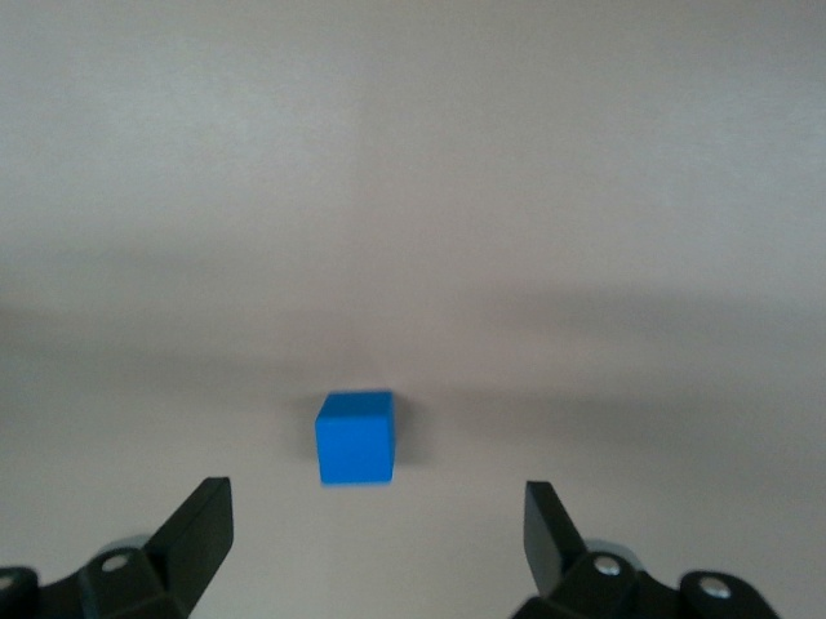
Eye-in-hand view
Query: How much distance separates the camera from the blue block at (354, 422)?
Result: Approximately 32.3 centimeters.
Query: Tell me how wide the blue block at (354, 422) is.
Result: Approximately 5.1 centimeters.
